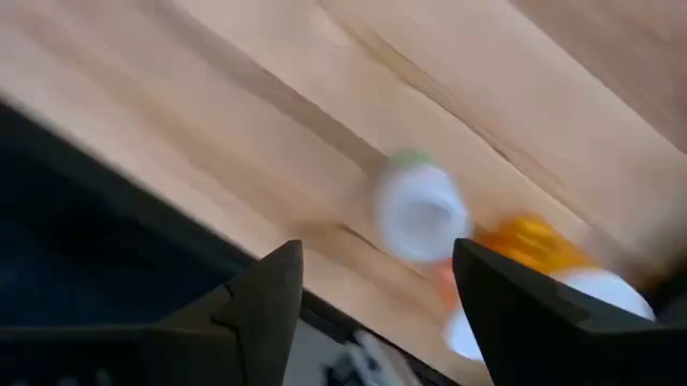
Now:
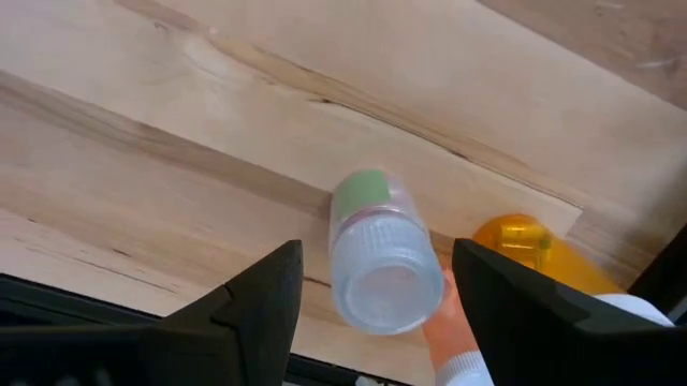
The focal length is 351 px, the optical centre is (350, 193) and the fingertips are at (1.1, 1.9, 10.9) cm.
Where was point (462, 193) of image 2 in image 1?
[493, 184]
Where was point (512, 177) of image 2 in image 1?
[537, 182]
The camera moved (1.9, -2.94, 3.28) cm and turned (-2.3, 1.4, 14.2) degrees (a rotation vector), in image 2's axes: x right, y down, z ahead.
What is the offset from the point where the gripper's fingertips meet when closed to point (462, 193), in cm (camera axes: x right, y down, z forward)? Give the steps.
Same point in image 1: (493, 184)
Lens distortion: small
Without the rotation = (493, 184) rotated by (2.3, -1.4, -14.2) degrees = (475, 137)
Parallax in y = 137 − 193 = -56 px
Pixels from centre = 137 − 193 = -56 px
Depth = (focal length × move down − pixels from centre × move ahead) / parallax = (351 × (-2.94) − (-56) × 3.28) / (-56) = (-1031.94 − (-183.68)) / (-56) = -848.26 / (-56) = 15.1 cm
Right of the camera = (x − centre x) × depth / focal length = (462 − 350) × 15.1 / 351 = 4.8 cm
Down from the camera = (y − centre y) × depth / focal length = (193 − 193) × 15.1 / 351 = 0.0 cm
Offset = (right, down, depth) − fingertips = (4.8, 0.0, 15.1) − (1.1, 1.9, 10.9) = (3.7, -1.9, 4.2) cm
Between the fingers? no
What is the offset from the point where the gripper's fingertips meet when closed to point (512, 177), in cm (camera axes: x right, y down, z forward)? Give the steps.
Same point in image 1: (537, 182)
Lens distortion: small
Without the rotation = (537, 182) rotated by (2.3, -1.4, -14.2) degrees = (517, 124)
Parallax in y = 124 − 177 = -53 px
Pixels from centre = 124 − 193 = -69 px
Depth = (focal length × move down − pixels from centre × move ahead) / parallax = (351 × (-2.94) − (-69) × 3.28) / (-53) = (-1031.94 − (-226.32)) / (-53) = -805.62 / (-53) = 15.2 cm
Right of the camera = (x − centre x) × depth / focal length = (512 − 350) × 15.2 / 351 = 7.0 cm
Down from the camera = (y − centre y) × depth / focal length = (177 − 193) × 15.2 / 351 = -0.7 cm
Offset = (right, down, depth) − fingertips = (7.0, -0.7, 15.2) − (1.1, 1.9, 10.9) = (5.9, -2.6, 4.3) cm
Between the fingers? no
